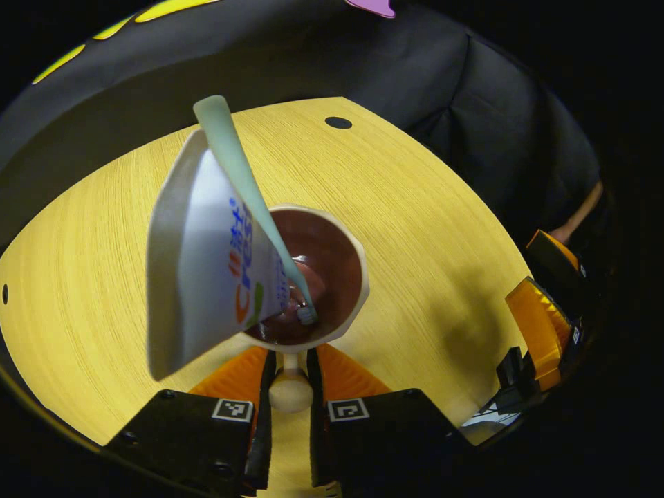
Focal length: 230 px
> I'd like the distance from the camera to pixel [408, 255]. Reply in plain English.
The estimated depth of pixel [408, 255] from the camera is 25.1 centimetres.
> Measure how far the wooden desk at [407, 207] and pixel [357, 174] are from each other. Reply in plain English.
The real-world distance between the wooden desk at [407, 207] and pixel [357, 174] is approximately 8.6 centimetres.
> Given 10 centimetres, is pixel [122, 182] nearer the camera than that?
No.
